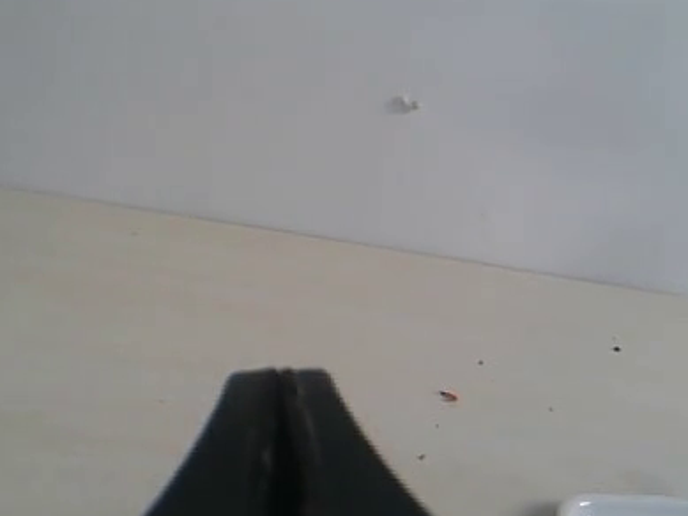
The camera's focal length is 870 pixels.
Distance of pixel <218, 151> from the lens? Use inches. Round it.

Roughly 26in.

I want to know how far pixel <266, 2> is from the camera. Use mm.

Roughly 610mm.

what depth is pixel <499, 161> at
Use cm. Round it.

Roughly 69cm.

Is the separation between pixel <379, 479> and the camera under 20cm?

Yes.

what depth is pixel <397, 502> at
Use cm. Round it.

Roughly 8cm.

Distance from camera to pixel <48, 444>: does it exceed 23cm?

Yes.

